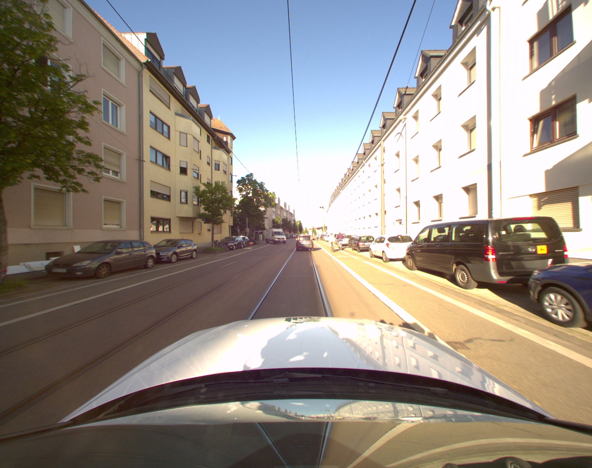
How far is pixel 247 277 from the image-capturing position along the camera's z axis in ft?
26.3

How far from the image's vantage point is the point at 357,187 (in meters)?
33.2

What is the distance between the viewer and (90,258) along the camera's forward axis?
8.58 meters

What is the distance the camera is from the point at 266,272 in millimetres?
8795

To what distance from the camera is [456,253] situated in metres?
6.21

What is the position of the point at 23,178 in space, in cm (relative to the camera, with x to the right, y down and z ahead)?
(-872, -167, 698)

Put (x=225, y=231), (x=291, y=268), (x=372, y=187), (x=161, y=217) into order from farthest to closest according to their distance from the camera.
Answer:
(x=225, y=231), (x=372, y=187), (x=161, y=217), (x=291, y=268)

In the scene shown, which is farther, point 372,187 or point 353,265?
point 372,187

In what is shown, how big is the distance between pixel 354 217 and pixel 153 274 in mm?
30304

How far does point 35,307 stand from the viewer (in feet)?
16.5

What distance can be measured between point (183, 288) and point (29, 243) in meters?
8.90

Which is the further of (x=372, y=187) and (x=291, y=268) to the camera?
(x=372, y=187)

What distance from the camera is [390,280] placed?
7545 millimetres

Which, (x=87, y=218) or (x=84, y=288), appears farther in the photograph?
(x=87, y=218)

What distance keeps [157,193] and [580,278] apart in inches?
868

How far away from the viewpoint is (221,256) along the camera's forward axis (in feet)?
54.6

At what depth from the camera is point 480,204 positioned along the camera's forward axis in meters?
9.97

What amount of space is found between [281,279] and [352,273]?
2900mm

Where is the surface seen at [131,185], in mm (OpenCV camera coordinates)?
(-11615, -3220, 15242)

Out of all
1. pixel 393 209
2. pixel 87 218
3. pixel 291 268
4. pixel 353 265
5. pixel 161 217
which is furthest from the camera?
pixel 393 209

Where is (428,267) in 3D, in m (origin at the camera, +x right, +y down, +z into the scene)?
(4.65, 1.26, 8.02)

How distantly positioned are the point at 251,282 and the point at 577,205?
396 inches

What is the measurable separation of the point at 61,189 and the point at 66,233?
127 inches
